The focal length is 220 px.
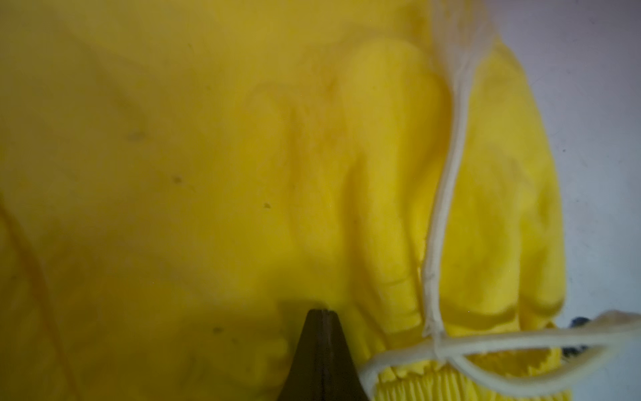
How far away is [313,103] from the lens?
0.11 m

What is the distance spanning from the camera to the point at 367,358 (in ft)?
0.34

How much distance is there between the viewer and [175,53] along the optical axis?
11.7 centimetres

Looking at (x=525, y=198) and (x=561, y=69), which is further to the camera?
(x=561, y=69)

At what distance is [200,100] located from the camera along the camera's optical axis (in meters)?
0.12

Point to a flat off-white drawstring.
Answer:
(447, 194)

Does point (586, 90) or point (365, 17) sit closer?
point (365, 17)

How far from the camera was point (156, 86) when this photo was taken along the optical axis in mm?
114

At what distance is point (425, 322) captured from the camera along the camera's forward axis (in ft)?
0.34

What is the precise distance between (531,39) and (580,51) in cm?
4.6

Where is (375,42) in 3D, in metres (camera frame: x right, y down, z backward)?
(0.028, -0.074, -0.115)

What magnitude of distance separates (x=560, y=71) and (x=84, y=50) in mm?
304

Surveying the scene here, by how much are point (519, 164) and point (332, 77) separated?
10.1 centimetres

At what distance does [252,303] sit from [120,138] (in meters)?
0.10

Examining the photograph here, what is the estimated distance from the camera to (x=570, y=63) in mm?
171

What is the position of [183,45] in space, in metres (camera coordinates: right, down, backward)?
(-0.072, -0.074, -0.117)

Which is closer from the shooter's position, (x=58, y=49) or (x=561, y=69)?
(x=58, y=49)

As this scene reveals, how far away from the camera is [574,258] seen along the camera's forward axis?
146 mm
